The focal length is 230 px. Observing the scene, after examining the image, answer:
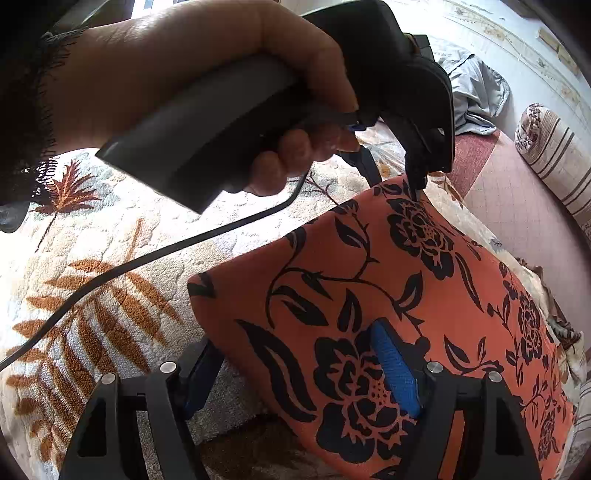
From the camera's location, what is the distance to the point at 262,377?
8.6 cm

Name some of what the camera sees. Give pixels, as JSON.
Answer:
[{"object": "pale grey-blue garment", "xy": [472, 92]}, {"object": "black cable", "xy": [147, 258]}]

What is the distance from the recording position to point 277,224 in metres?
0.16

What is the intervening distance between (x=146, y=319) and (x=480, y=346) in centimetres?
21.3

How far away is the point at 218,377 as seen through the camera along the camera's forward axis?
9.6 cm

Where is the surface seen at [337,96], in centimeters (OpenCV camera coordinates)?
(1.3, -5.6, 6.1)

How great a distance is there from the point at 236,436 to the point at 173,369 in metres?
0.05

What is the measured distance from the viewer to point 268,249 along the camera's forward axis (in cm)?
11.5

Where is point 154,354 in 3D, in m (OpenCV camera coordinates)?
(-0.070, 0.045, 0.089)

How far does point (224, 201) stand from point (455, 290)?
18.1 cm

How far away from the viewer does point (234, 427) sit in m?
0.08

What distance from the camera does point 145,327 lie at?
3.68 inches

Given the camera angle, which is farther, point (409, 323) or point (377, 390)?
point (409, 323)

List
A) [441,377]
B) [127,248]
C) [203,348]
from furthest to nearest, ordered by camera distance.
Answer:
[127,248] > [203,348] > [441,377]

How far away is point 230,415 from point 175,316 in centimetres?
5.7

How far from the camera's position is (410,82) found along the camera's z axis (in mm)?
73

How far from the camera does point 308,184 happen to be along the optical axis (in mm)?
196

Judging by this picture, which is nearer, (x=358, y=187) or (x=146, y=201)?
(x=146, y=201)
